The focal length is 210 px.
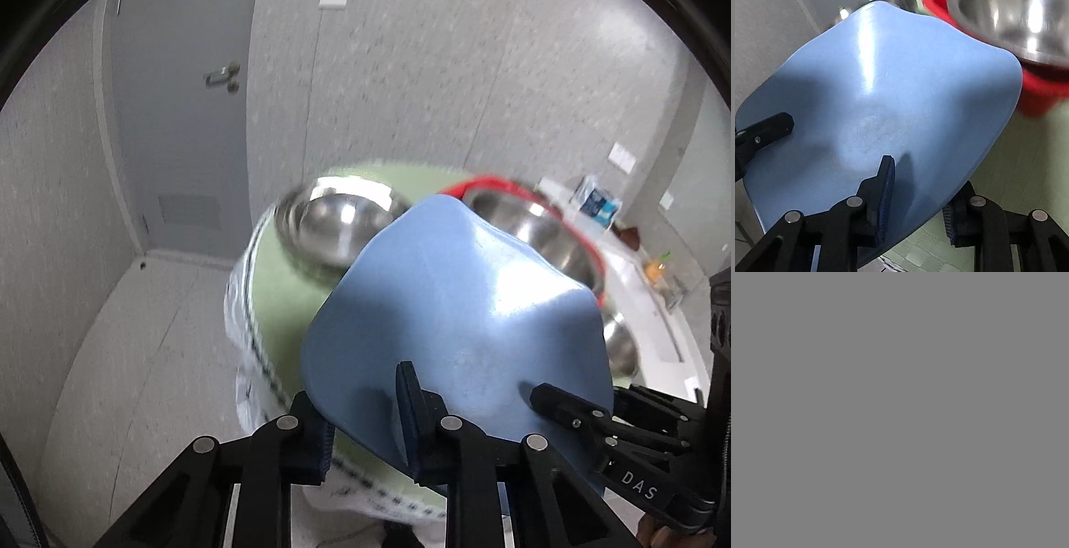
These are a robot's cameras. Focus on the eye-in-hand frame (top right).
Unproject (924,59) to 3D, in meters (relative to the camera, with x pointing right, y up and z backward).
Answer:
(0.016, 0.057, -0.146)

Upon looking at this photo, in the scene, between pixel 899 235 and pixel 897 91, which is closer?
pixel 899 235

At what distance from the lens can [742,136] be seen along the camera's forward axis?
0.419ft

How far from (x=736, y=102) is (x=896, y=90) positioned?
5.272 ft

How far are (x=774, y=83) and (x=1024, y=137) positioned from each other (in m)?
0.256

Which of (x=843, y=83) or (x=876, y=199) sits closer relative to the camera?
(x=876, y=199)

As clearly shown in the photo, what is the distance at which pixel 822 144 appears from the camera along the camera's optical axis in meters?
0.173

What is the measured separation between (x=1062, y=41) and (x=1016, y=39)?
6.3 cm

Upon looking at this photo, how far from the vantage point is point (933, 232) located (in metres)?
0.172

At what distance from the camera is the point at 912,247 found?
0.564 ft

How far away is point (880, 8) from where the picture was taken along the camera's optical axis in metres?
0.159

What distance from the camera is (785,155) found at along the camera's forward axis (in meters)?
0.160

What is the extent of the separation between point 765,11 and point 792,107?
156.6cm

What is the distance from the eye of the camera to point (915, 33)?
14.7 cm

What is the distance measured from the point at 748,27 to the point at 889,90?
5.162 feet

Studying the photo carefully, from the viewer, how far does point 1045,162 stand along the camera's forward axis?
166 millimetres

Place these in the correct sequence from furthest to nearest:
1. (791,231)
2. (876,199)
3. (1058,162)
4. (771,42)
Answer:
1. (771,42)
2. (1058,162)
3. (876,199)
4. (791,231)

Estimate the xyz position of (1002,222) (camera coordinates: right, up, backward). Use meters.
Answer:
(0.035, -0.032, -0.063)

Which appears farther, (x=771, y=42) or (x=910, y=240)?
(x=771, y=42)

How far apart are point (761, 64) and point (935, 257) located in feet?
5.533

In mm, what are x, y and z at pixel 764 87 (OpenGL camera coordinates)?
(-135, 42, -165)

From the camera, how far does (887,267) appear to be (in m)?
0.175

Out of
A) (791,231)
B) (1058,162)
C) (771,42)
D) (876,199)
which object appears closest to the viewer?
(791,231)
